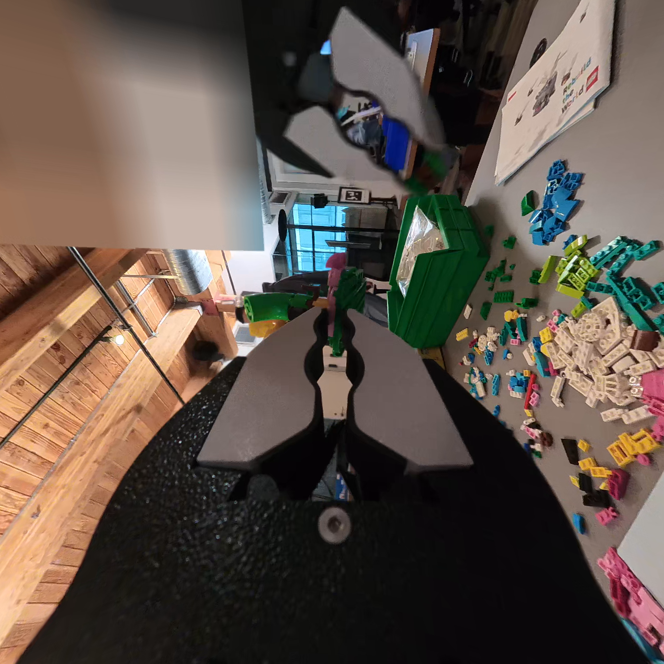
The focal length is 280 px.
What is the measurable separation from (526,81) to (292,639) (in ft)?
2.046

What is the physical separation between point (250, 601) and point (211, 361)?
5.252m

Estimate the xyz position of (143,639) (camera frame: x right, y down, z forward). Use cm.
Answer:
(-2.6, 4.2, 3.8)

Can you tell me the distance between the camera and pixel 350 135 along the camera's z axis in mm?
2880

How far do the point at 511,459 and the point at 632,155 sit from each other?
34.5 cm

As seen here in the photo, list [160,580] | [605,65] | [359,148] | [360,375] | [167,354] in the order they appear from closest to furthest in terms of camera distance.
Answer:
[160,580] → [360,375] → [359,148] → [605,65] → [167,354]

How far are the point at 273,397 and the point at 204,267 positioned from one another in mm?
3458

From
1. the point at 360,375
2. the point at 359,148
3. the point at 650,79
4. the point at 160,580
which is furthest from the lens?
the point at 650,79

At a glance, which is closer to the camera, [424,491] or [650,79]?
[424,491]

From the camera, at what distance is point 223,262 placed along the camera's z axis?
4.892 m

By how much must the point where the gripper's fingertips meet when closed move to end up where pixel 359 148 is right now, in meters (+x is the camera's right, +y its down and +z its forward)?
(0.017, -0.108, 0.036)

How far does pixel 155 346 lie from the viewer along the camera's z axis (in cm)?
349.6

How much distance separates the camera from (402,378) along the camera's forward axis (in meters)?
0.086

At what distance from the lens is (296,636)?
38 mm

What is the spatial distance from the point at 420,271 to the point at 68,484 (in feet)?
11.138

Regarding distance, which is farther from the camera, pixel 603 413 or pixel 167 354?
pixel 167 354

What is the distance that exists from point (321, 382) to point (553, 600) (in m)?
4.792

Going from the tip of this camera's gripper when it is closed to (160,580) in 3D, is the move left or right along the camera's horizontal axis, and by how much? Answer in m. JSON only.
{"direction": "left", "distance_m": 0.027}

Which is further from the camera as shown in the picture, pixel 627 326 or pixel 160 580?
pixel 627 326

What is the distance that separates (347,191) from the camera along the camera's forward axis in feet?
8.691

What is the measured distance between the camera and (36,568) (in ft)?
6.684

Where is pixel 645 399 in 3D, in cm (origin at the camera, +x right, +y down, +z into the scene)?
(24.0, 5.2, 21.3)

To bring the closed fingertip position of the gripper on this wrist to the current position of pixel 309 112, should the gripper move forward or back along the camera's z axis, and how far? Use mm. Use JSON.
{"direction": "forward", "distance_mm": 29}

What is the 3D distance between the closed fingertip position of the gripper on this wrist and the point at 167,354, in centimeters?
385.6

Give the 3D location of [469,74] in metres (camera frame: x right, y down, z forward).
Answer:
(1.146, -2.145, 2.318)

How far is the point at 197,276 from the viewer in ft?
9.936

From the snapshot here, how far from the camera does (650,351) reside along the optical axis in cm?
21.4
